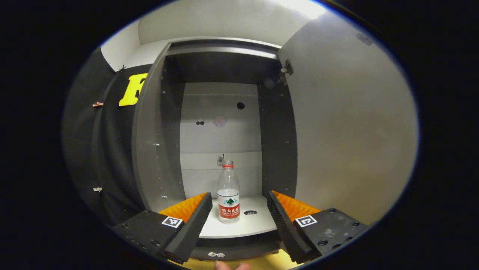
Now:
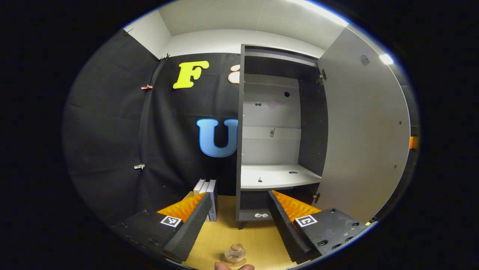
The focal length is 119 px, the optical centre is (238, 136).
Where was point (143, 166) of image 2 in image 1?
[100, 189]
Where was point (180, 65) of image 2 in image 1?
[130, 78]
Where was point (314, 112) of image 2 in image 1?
[278, 128]
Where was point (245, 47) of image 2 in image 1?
[176, 43]
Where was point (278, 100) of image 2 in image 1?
[228, 114]
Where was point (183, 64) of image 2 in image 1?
[132, 77]
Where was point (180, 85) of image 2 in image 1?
[125, 102]
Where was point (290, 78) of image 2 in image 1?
[246, 83]
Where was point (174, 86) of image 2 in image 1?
[120, 103]
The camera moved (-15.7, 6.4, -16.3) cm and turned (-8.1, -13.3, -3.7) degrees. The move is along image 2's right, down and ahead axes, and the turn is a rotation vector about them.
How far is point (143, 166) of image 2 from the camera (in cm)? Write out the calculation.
Match in image 1: (100, 189)
Lens distortion: too large to triangulate
Estimated depth ~ 70.6 cm
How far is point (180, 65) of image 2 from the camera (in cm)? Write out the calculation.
Match in image 1: (130, 78)
Lens distortion: too large to triangulate
Estimated depth ~ 78.0 cm
